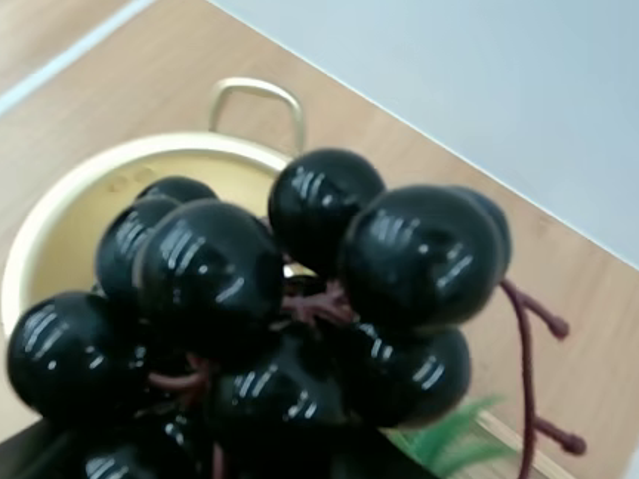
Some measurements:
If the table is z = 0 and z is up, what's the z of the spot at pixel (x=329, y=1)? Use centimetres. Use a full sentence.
Measured up from the table, the spot at pixel (x=329, y=1) is at 6 centimeters.
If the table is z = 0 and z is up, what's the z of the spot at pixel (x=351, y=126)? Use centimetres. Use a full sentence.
The spot at pixel (x=351, y=126) is 0 centimeters above the table.
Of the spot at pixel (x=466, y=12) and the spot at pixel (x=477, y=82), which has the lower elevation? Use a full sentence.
The one that's lower is the spot at pixel (x=477, y=82).
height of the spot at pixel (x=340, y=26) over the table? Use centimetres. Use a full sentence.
The spot at pixel (x=340, y=26) is 5 centimeters above the table.
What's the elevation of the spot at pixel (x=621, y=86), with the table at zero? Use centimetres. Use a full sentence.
The spot at pixel (x=621, y=86) is 11 centimeters above the table.
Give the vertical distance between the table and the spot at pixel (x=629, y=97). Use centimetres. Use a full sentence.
Measured up from the table, the spot at pixel (x=629, y=97) is at 11 centimeters.
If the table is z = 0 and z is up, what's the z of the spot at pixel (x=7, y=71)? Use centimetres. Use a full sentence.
Measured up from the table, the spot at pixel (x=7, y=71) is at 0 centimeters.
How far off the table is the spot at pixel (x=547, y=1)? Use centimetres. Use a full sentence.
Relative to the table, the height of the spot at pixel (x=547, y=1) is 13 centimeters.
